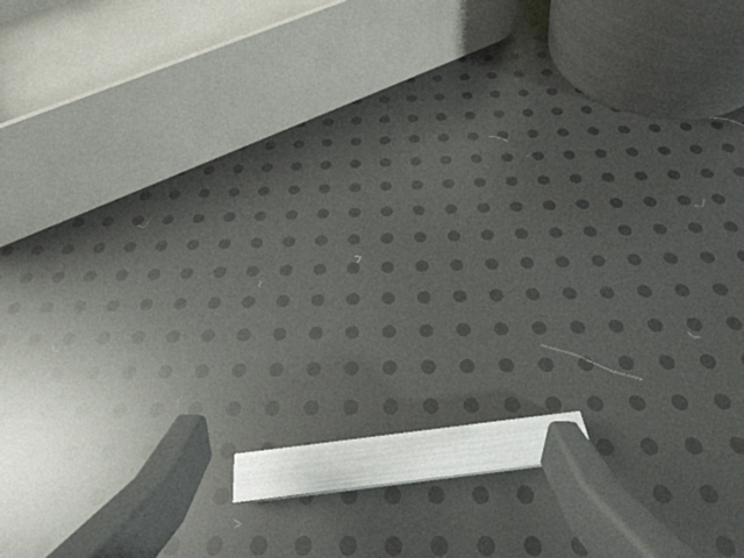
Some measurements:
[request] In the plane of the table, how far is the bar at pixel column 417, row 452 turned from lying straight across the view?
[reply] 6 deg
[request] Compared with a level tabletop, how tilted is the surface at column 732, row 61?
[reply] 81 deg
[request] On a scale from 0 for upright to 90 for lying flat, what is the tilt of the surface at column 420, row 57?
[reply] 0 deg
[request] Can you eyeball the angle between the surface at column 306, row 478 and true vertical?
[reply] 90 deg
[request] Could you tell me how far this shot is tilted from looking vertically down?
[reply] 28 deg
